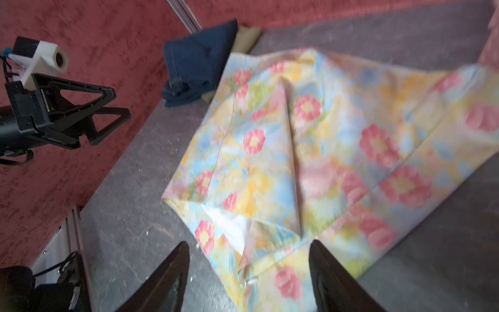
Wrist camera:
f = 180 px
**Question:** Should the TCP slide left or right to align with the floral skirt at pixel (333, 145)? Format: JSON
**Answer:** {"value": "right"}

**Question:** If I'm looking through this camera, how far away is the floral skirt (m)? Format: JSON
**Answer:** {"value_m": 0.249}

